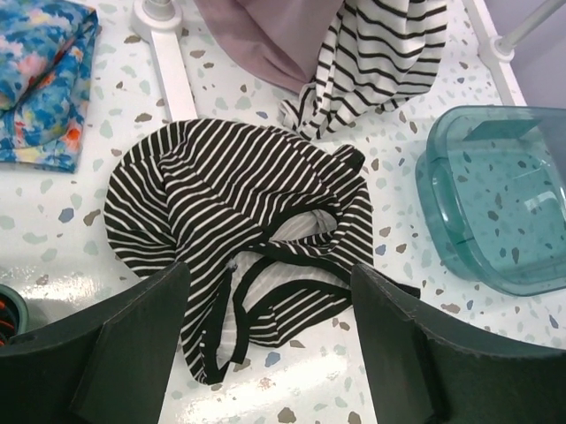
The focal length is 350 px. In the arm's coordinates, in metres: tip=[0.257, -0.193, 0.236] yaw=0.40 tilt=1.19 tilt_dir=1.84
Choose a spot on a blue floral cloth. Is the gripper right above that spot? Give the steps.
Blue floral cloth: at (48, 35)
Where the gripper would land: (221, 300)
Offset right in the image ≈ -0.177 m
Offset up in the image ≈ 0.249 m
Image right, in the arm's axes = (cos(yaw), sin(yaw)) = (cos(0.40), sin(0.40)) = (0.921, 0.389)
Image up, in the arm's axes = (-sin(yaw), cos(yaw)) = (-0.389, 0.921)
Move = offset right × image right + offset up × image up = -0.177 × (0.921, 0.389) + 0.249 × (-0.389, 0.921) = (-0.260, 0.160) m
New position = tip + move = (0.257, -0.193) + (-0.260, 0.160) = (-0.003, -0.033) m
Length of the move = √((-0.260)² + 0.160²) = 0.305 m
Lined up (within 0.02 m)? 0.305 ≥ 0.02, so no
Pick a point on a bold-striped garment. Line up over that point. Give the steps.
Bold-striped garment: at (263, 212)
Where the gripper would land: (221, 300)
Offset right in the image ≈ 0.038 m
Offset up in the image ≈ 0.084 m
Image right, in the arm's axes = (cos(yaw), sin(yaw)) = (cos(0.40), sin(0.40)) = (0.921, 0.389)
Image up, in the arm's axes = (-sin(yaw), cos(yaw)) = (-0.389, 0.921)
Move = offset right × image right + offset up × image up = 0.038 × (0.921, 0.389) + 0.084 × (-0.389, 0.921) = (0.002, 0.092) m
New position = tip + move = (0.257, -0.193) + (0.002, 0.092) = (0.259, -0.101) m
Length of the move = √(0.002² + 0.092²) = 0.092 m
Lined up before the move (within 0.02 m)? 0.092 ≥ 0.02, so no
